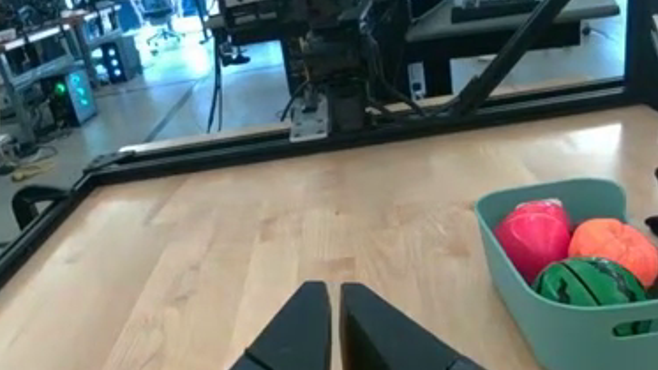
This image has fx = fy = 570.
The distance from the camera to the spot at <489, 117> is 0.75 metres.
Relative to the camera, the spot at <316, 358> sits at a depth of 0.07 metres.
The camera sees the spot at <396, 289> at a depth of 0.44 metres.
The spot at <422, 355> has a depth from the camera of 0.07 metres.
